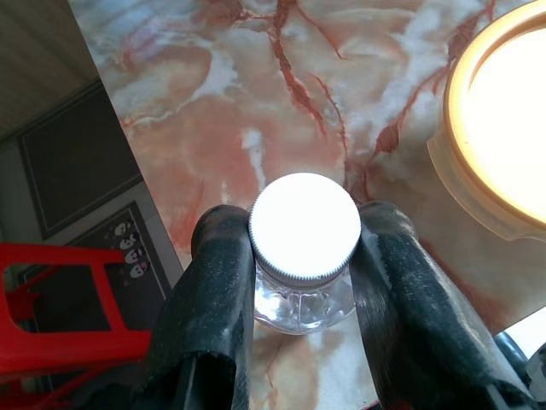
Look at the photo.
the white cap @ (304, 226) width across = 2.6 centimetres
